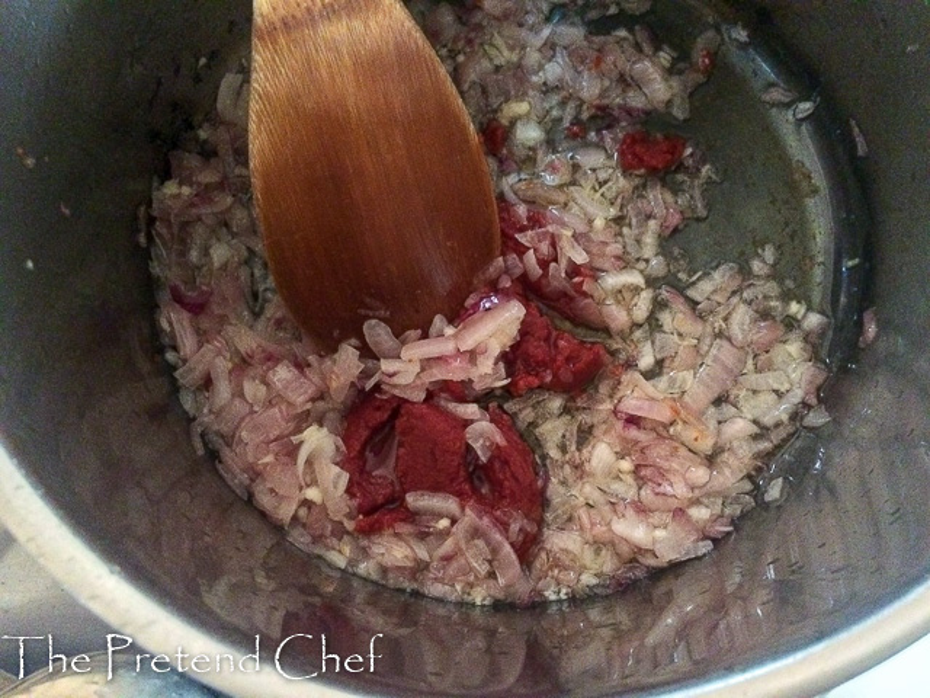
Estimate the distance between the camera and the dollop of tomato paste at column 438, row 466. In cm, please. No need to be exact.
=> 29 centimetres
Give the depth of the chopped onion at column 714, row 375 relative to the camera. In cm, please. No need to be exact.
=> 31 centimetres
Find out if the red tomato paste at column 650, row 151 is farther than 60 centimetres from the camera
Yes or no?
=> no
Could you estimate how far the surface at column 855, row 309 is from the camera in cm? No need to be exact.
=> 32 centimetres
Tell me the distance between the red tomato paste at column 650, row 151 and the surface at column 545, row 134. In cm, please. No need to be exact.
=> 3 centimetres
